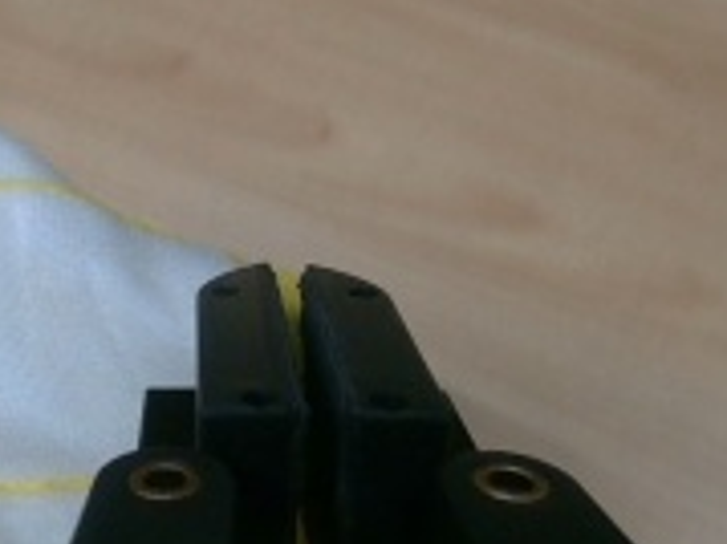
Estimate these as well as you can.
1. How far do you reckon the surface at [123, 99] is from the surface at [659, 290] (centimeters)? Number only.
12.7
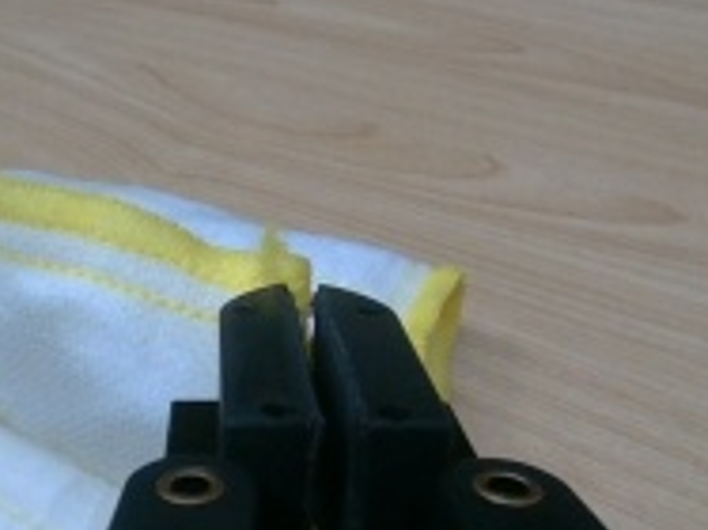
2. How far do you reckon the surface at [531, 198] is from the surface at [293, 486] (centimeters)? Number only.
18.4
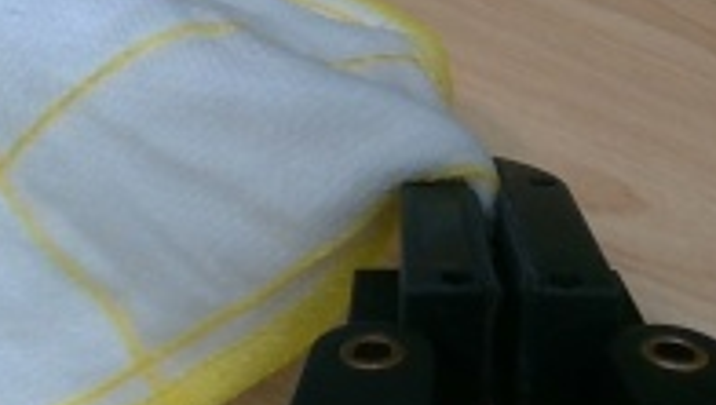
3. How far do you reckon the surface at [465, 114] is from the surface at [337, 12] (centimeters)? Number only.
3.7
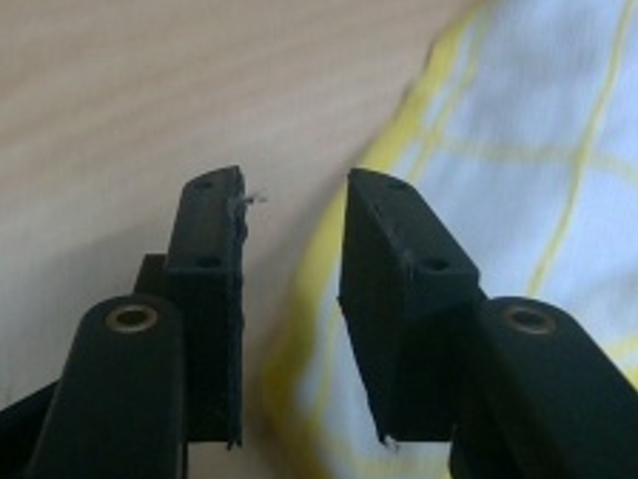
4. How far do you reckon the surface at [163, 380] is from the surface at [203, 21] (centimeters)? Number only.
12.9
